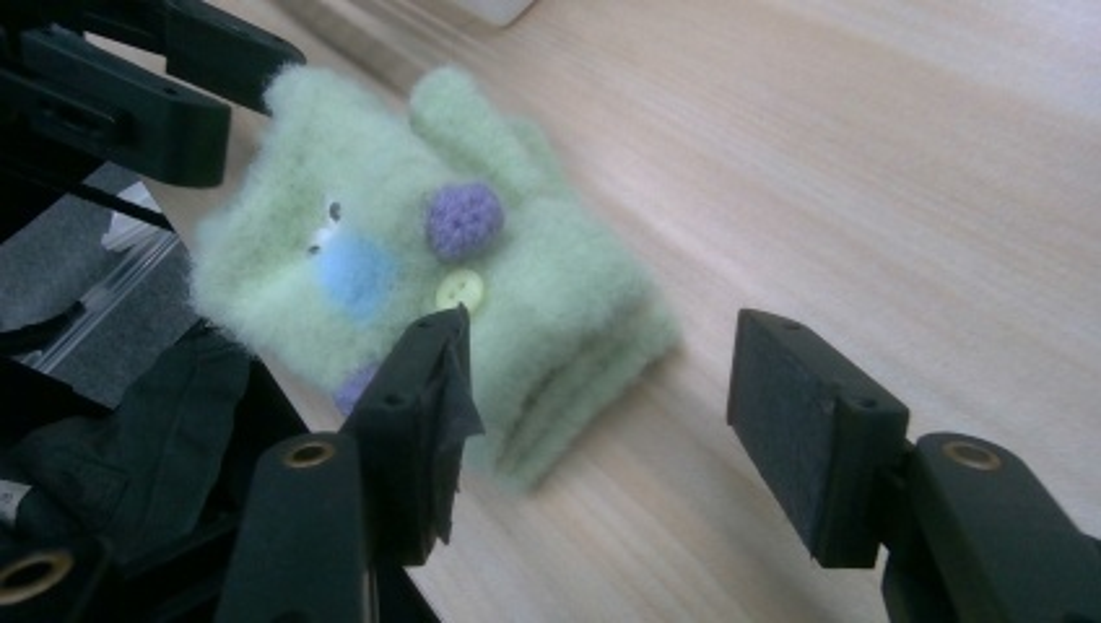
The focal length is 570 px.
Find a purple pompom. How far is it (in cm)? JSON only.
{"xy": [453, 216], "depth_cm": 12.7}
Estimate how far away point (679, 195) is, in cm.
15.9
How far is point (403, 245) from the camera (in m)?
0.129
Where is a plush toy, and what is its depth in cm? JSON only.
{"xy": [398, 219], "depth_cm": 12.9}
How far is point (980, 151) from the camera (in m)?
0.138
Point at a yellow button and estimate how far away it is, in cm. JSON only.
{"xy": [460, 289], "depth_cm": 12.5}
